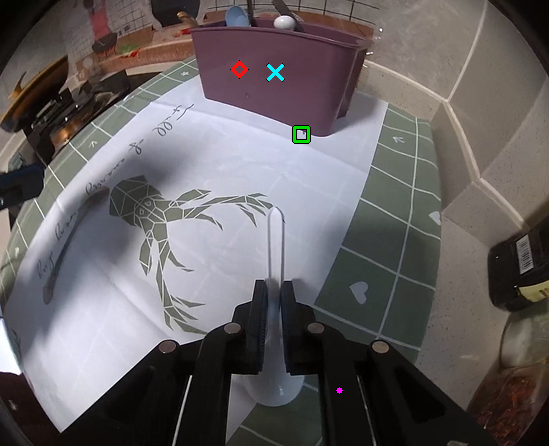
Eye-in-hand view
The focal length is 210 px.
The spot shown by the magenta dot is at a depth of 5 cm.
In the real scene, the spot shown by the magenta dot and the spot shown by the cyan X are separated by 22 cm, point to point.
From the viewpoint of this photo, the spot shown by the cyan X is 15 cm away.
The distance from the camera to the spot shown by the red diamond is 17 cm.
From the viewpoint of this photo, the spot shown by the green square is 20 cm away.
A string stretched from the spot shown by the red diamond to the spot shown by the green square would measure 10 cm.
